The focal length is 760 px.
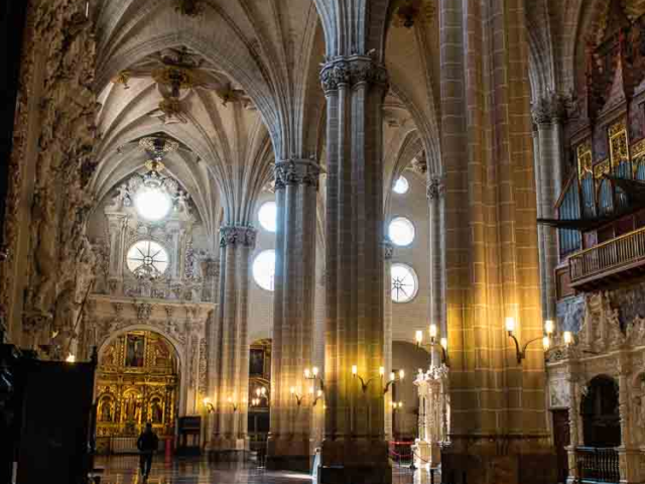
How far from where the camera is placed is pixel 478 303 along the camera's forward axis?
37.8ft

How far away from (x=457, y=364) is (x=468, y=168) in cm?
309

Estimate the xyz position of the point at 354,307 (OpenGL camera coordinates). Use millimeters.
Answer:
(843, -1718, -20122)

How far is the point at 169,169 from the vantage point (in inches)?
1794

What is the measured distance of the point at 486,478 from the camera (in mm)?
10742

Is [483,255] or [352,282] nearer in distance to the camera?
[483,255]

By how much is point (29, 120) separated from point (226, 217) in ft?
90.0

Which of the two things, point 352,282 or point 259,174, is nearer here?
point 352,282

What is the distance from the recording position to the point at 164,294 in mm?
43672

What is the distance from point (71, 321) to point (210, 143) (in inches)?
793

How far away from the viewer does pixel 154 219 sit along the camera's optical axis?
4494 centimetres

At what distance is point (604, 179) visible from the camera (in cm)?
1938

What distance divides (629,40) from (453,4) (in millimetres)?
10838

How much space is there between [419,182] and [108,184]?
58.5ft

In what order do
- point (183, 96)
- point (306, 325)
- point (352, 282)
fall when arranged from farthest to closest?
point (183, 96)
point (306, 325)
point (352, 282)

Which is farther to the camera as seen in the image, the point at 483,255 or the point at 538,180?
the point at 538,180

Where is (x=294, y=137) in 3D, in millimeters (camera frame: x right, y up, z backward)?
(-1038, 4009, -29914)

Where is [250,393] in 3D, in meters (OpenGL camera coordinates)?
(-4.13, -8.77, -44.34)

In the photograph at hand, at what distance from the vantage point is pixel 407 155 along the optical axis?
3841 cm

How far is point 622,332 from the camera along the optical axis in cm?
1860

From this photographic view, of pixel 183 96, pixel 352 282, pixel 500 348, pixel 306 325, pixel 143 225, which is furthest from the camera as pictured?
pixel 143 225

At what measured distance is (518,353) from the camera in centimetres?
1125

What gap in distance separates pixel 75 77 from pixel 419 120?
16.9 metres
